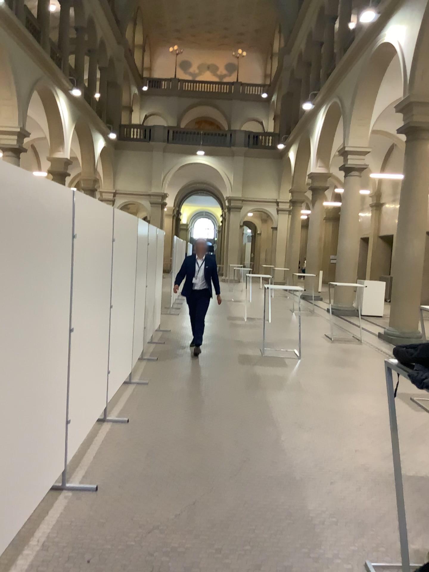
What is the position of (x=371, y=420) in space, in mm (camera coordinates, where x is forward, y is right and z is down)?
(4652, 1538, 1373)

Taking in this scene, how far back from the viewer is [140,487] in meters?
3.16

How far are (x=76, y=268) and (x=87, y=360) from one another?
793 mm

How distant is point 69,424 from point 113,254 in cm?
163

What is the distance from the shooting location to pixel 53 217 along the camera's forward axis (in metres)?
2.66

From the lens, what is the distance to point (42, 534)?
101 inches

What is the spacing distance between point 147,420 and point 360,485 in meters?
1.95

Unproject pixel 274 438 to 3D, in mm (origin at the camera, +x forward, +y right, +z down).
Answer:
(4102, 528, 1364)

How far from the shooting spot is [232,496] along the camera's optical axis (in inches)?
122

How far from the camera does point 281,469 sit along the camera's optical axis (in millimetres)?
3512

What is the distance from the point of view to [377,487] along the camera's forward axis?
3.32m

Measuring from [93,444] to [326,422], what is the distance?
7.07 ft

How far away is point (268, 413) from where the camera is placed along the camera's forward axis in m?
4.69

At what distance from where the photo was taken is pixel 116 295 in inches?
178

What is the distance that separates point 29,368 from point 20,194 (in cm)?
87

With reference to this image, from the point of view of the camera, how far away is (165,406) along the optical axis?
478 cm

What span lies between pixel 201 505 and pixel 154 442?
1.01 metres

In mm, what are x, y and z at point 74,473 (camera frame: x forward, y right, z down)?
(3262, -960, 1330)
